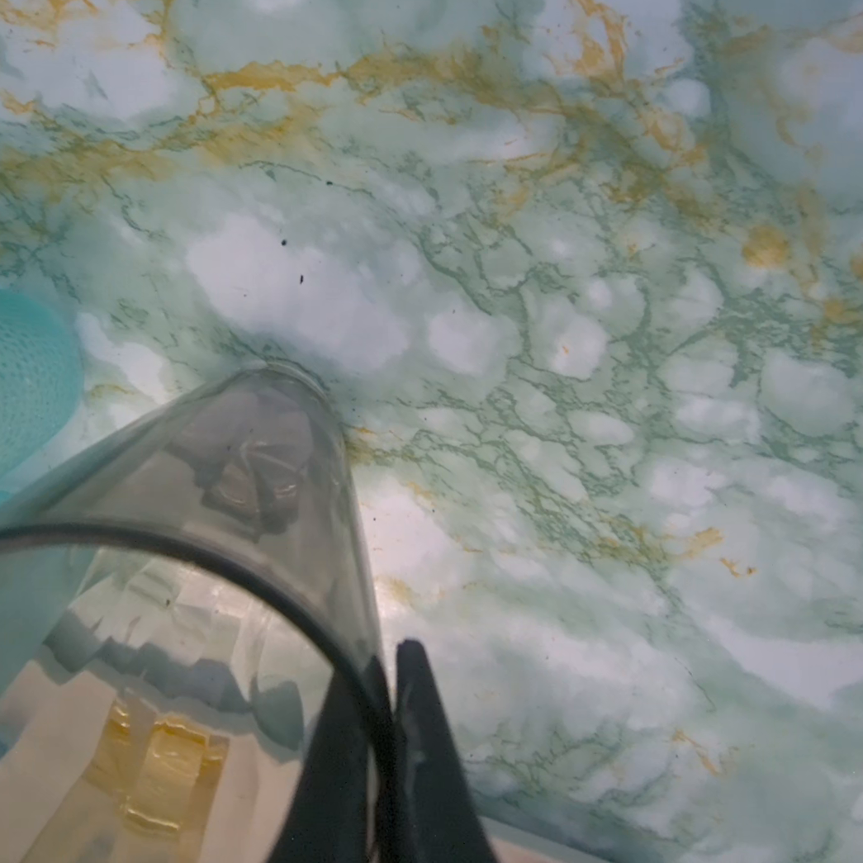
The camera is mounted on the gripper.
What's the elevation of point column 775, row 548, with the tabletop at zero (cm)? 0.0
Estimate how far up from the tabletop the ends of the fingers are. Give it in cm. 11.9
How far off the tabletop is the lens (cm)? 20.2
